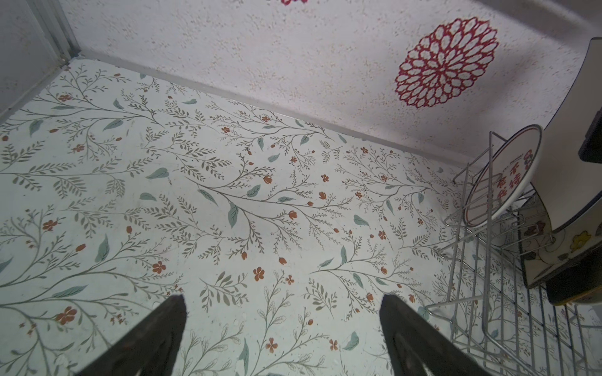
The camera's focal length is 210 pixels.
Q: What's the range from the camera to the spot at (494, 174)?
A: 433 millimeters.
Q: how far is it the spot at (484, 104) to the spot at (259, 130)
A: 519 millimeters.
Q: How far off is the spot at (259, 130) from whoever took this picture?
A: 432 millimeters.
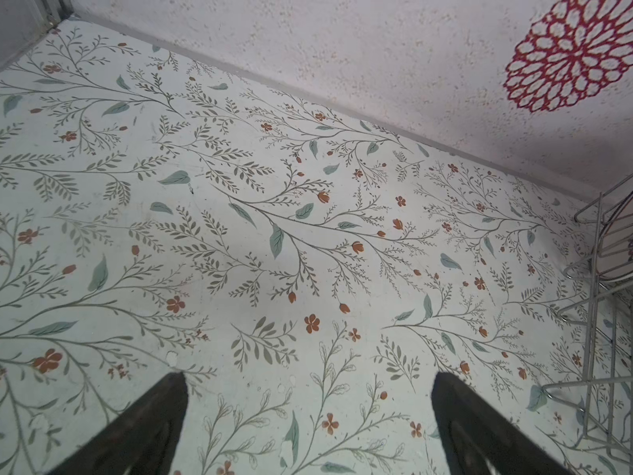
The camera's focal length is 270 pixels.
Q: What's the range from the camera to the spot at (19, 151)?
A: 256 millimeters.
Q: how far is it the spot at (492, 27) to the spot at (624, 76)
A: 221 millimeters.
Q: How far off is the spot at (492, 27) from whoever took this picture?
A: 372 millimeters.
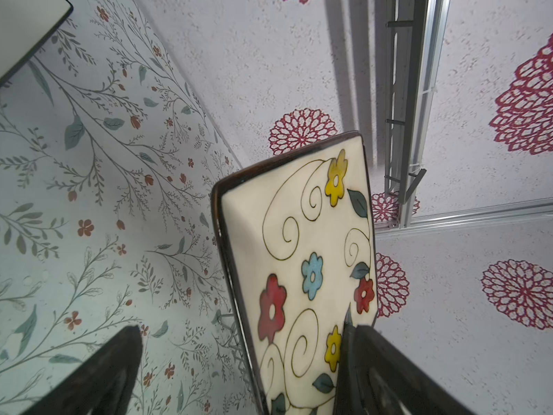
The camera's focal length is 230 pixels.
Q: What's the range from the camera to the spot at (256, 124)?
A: 571 millimeters.
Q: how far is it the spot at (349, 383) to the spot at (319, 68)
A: 480 millimeters.
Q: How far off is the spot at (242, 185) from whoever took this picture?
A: 117 millimeters.
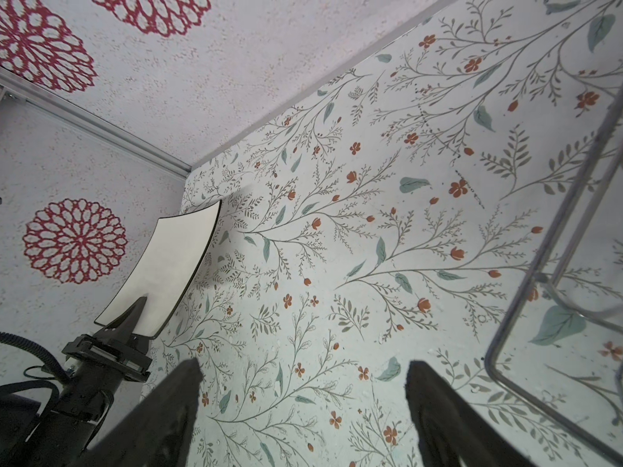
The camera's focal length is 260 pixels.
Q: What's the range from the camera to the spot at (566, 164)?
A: 212 millimeters.
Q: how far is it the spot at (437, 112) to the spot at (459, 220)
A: 122 millimeters.
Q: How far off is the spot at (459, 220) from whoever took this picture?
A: 249 millimeters.
